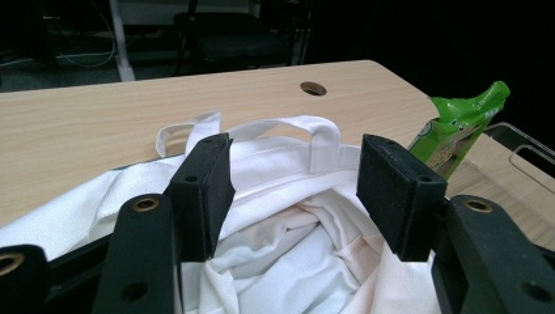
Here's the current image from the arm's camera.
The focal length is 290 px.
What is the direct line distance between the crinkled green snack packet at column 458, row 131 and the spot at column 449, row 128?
1.5 centimeters
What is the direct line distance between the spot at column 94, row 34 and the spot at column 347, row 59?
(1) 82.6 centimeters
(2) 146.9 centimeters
2
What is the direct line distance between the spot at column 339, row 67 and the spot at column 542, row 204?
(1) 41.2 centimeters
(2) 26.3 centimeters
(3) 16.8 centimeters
1
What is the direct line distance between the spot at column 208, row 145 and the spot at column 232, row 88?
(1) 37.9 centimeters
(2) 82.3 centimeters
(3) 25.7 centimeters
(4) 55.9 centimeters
1
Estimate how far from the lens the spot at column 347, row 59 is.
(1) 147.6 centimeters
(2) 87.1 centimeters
1
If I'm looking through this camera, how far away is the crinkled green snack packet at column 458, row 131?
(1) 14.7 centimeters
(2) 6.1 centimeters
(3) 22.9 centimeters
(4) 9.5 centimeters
3
